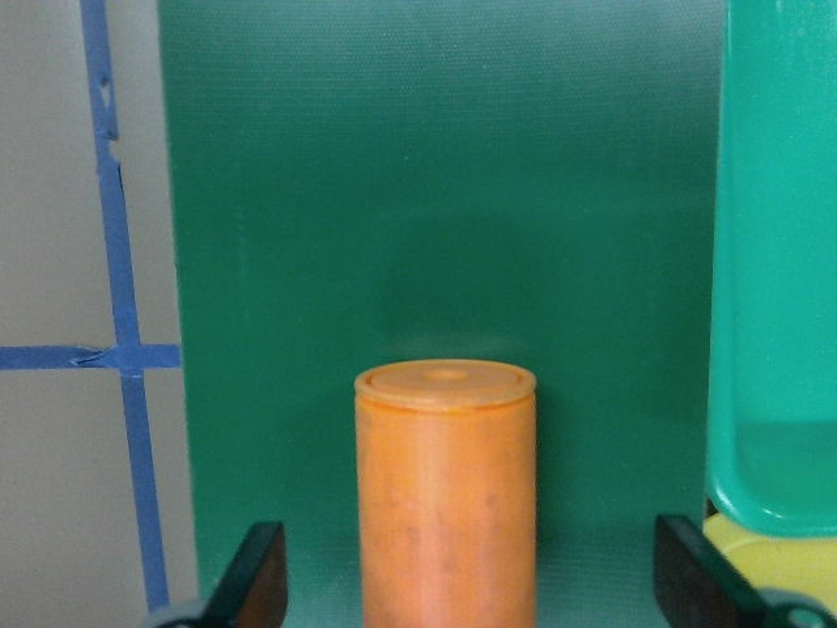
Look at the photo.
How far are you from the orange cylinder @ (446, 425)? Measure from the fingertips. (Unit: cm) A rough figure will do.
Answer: 4
